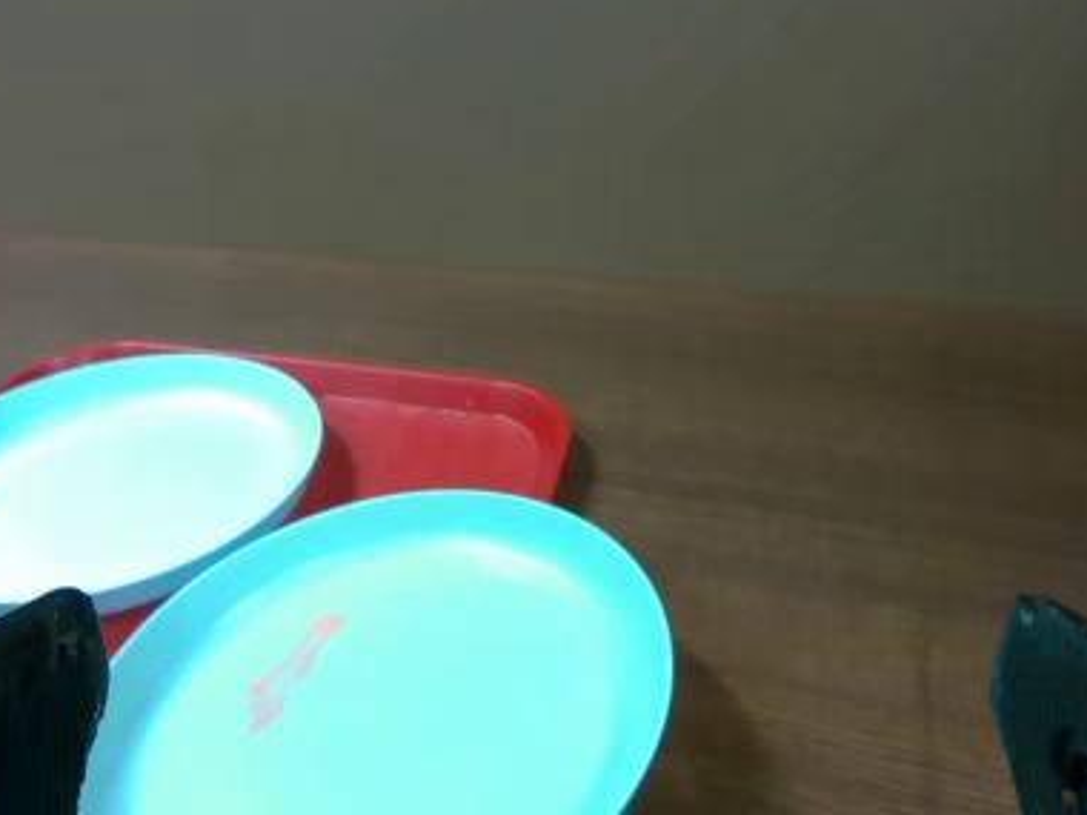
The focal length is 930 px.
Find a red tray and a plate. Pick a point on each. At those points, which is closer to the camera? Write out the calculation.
Red tray: pixel (427, 430), depth ~ 46.3 cm
Plate: pixel (407, 662), depth ~ 31.8 cm
Compare the depths: 31.8 < 46.3
Closer to the camera: plate
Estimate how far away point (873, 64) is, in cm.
54.7
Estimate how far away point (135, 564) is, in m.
0.372
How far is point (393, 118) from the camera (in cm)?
62.7
